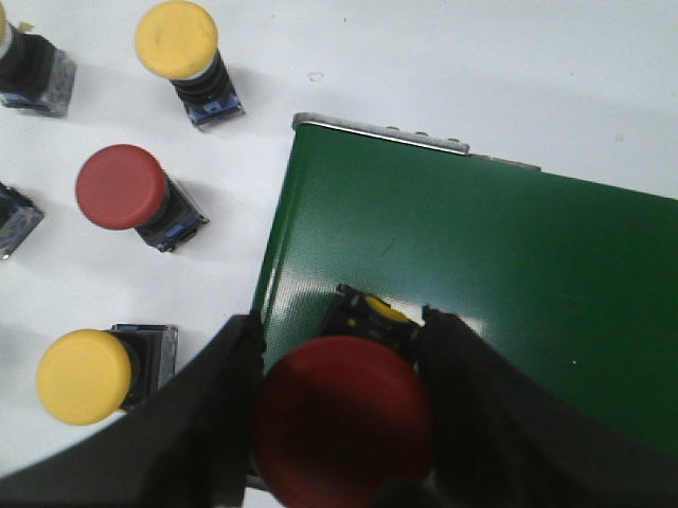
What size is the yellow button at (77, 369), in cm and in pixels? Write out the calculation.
True span ≈ 3.8 cm
Edges: (52, 345), (117, 409)
Span in the image = √((117 - 52)² + (409 - 345)²) = 91 px
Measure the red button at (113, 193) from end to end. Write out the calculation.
True span ≈ 3.8 cm
Edges: (88, 219), (151, 156)
Span in the image = √((151 - 88)² + (219 - 156)²) = 89 px
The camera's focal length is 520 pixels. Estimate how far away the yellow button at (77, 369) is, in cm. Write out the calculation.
Distance = focal length × true span / span in the image = 520 × 3.8 / 91 = 21.7 cm
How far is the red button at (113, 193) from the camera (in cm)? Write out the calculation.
Distance = focal length × true span / span in the image = 520 × 3.8 / 89 = 22.2 cm
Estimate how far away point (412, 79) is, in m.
0.31
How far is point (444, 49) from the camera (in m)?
0.31
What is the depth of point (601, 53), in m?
0.31
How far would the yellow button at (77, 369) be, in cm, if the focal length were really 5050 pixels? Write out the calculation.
Distance = focal length × true span / span in the image = 5050 × 3.8 / 91 = 210.9 cm
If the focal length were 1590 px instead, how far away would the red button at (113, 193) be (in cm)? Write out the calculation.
Distance = focal length × true span / span in the image = 1590 × 3.8 / 89 = 67.9 cm
